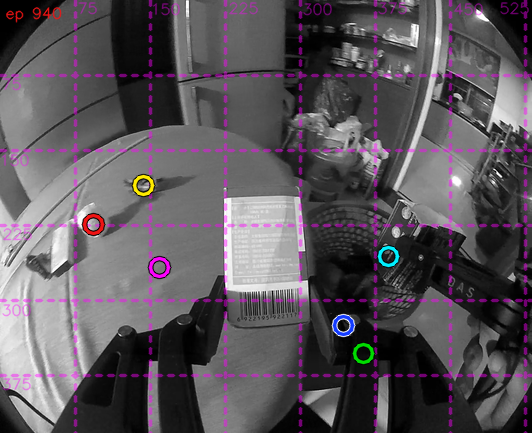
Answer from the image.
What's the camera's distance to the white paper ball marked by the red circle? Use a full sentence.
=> Seen from the camera, the white paper ball marked by the red circle lies at a depth of 220 mm.
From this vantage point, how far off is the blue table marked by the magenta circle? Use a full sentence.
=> The z-distance from the camera to the blue table marked by the magenta circle is 214 mm.
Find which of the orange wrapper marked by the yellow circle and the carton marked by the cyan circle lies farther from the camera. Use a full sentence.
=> Seen from the camera, of the orange wrapper marked by the yellow circle and the carton marked by the cyan circle the further one is the orange wrapper.
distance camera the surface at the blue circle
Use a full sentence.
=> In camera coordinates, the surface at the blue circle has a depth of 76 mm.
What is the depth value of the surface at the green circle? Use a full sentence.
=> From the viewpoint of this photo, the surface at the green circle is 56 mm away.
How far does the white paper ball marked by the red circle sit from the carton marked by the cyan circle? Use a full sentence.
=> In the real scene, the carton marked by the cyan circle and the white paper ball marked by the red circle are separated by 384 mm, point to point.
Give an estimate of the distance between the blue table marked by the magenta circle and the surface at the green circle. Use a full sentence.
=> The real-world distance between the blue table marked by the magenta circle and the surface at the green circle is approximately 223 mm.
